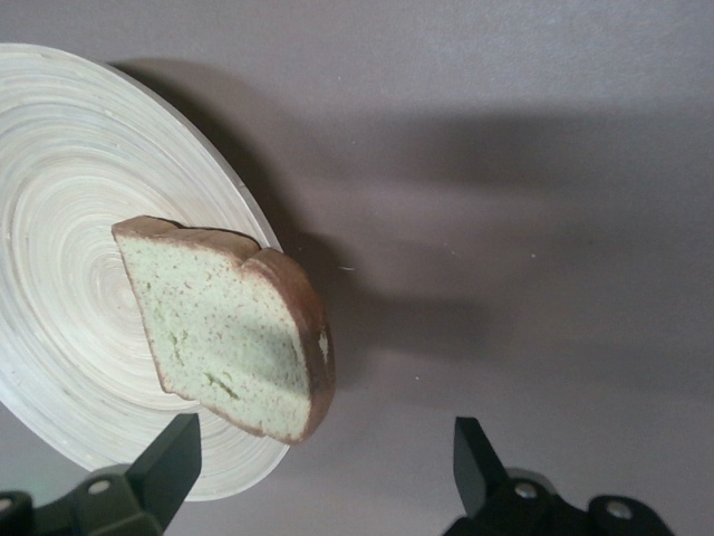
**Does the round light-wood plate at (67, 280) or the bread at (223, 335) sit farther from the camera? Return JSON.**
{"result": "round light-wood plate"}

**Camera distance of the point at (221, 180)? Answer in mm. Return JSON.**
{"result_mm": 206}

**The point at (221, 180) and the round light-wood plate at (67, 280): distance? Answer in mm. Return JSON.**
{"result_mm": 188}

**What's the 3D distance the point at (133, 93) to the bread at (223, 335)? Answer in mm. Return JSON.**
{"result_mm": 126}

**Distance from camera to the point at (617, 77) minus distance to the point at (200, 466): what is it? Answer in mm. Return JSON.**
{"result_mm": 23}

